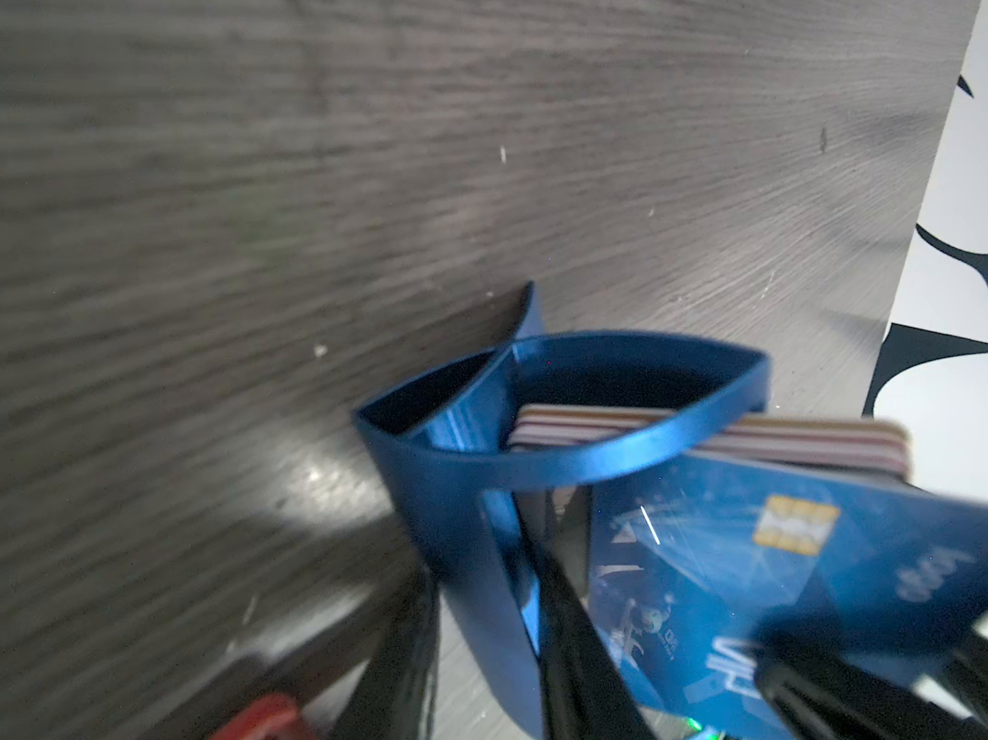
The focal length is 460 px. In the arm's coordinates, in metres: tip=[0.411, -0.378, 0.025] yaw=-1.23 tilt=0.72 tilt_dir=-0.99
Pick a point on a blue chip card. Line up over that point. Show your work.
Blue chip card: at (852, 533)
Where the gripper would land: (472, 609)
Error right in the image ≈ 0.033 m
Error up in the image ≈ 0.031 m
Image right, in the arm's axes = (cos(yaw), sin(yaw)) = (cos(-1.23), sin(-1.23)) = (0.334, -0.942)
Image up, in the arm's axes = (-sin(yaw), cos(yaw)) = (0.942, 0.334)
Move = error right · image right + error up · image up = 0.033 · (0.334, -0.942) + 0.031 · (0.942, 0.334) = (0.040, -0.021) m
New position = tip + move = (0.411, -0.378) + (0.040, -0.021) = (0.451, -0.399) m
Length of the move = √(0.040² + (-0.021)²) = 0.045 m
Lined up to begin with (within 0.02 m)? 0.045 ≥ 0.02, so no
